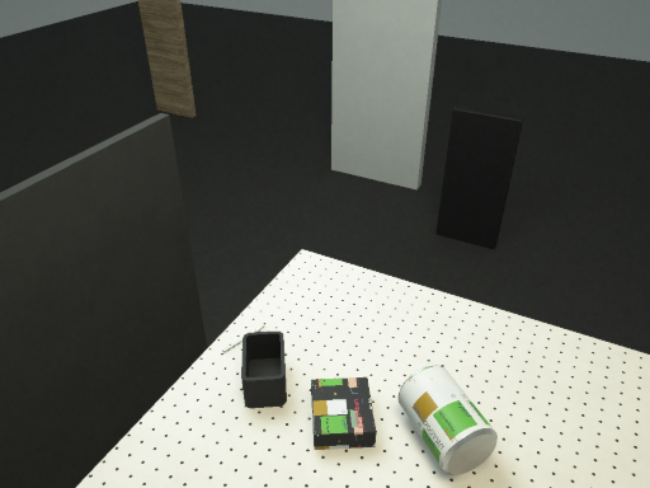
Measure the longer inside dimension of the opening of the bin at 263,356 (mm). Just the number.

77

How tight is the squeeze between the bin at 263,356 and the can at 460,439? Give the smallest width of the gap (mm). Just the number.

144

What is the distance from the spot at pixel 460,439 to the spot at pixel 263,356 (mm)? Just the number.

302

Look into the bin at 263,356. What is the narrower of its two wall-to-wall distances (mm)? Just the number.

46

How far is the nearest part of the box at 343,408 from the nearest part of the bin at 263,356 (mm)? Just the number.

33

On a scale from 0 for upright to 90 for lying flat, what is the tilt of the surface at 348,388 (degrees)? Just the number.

90

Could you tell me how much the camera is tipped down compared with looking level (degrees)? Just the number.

35

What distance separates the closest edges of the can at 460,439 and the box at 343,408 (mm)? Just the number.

34

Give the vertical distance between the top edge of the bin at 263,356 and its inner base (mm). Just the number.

48

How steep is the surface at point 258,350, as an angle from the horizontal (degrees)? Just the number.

90

